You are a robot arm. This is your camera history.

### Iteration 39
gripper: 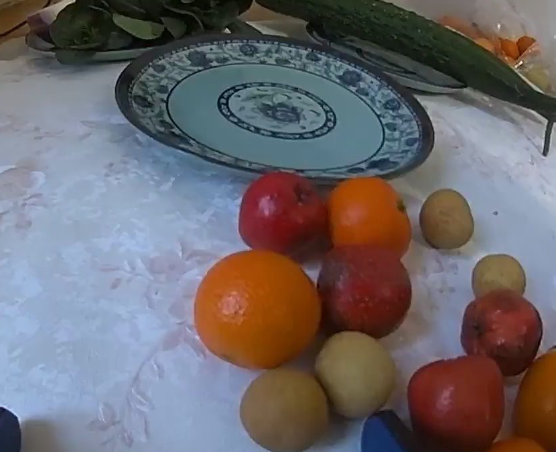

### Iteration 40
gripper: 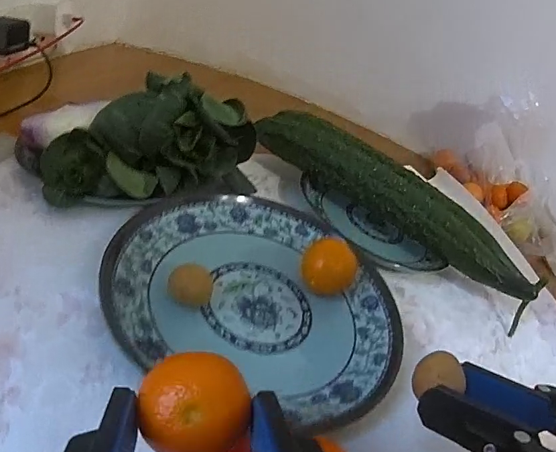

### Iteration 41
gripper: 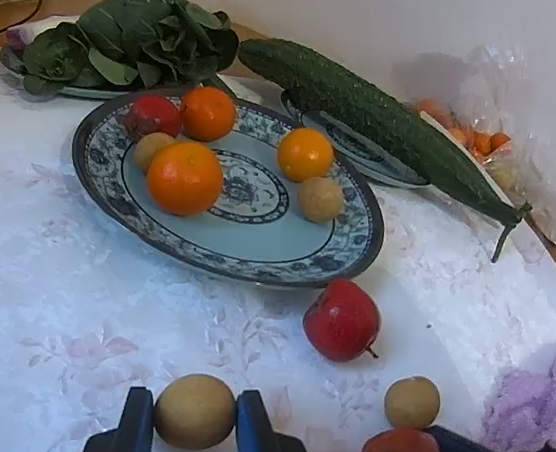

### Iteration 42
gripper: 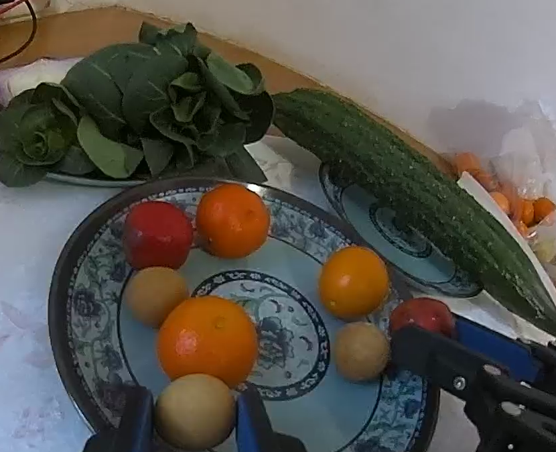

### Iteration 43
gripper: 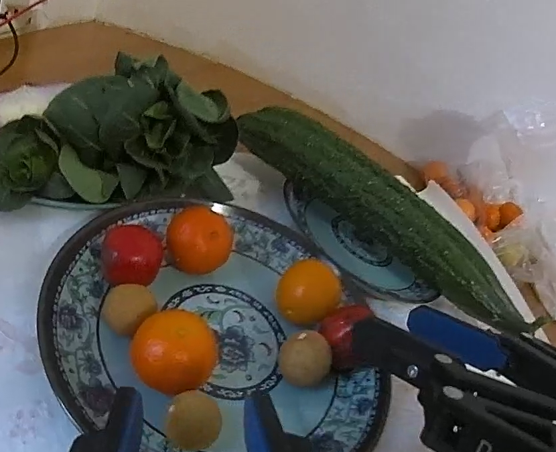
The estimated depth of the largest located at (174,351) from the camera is 14.3 cm.
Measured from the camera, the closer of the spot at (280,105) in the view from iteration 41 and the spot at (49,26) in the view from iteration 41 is the spot at (49,26) in the view from iteration 41.
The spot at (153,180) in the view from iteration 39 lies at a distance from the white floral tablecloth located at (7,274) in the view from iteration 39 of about 7.5 cm.
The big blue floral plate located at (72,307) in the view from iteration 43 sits 16.1 cm from the camera.
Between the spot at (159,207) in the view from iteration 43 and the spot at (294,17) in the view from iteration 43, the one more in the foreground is the spot at (159,207) in the view from iteration 43.
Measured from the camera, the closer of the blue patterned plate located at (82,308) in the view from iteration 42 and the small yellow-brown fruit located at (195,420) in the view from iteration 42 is the small yellow-brown fruit.
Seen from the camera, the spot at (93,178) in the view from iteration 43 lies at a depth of 20.1 cm.
